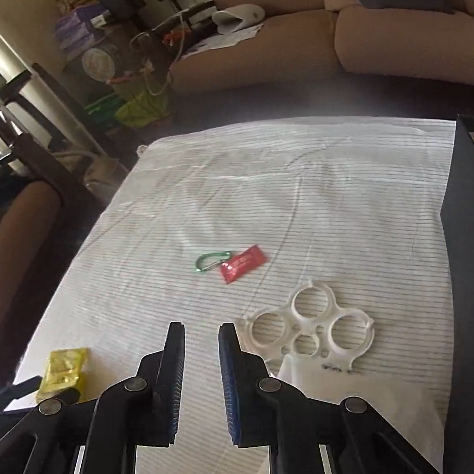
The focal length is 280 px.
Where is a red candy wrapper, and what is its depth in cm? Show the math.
Pixel: (253, 258)
Opposite edges: (222, 275), (262, 252)
Span in pixels = √((262 - 222)² + (275 - 252)²) = 46 px
Real span ≈ 4.8 cm
Distance = focal length · real span / span in pixels = 280 · 4.8 / 46 = 29.2 cm
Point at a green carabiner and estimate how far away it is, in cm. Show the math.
Pixel: (223, 255)
Opposite edges: (194, 266), (234, 252)
Span in pixels = √((234 - 194)² + (266 - 252)²) = 42 px
Real span ≈ 4.8 cm
Distance = focal length · real span / span in pixels = 280 · 4.8 / 42 = 32.0 cm
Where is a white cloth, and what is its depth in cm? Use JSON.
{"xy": [340, 199], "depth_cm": 27.6}
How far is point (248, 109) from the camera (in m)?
0.854
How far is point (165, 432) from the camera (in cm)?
6.6
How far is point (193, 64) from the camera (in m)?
0.818
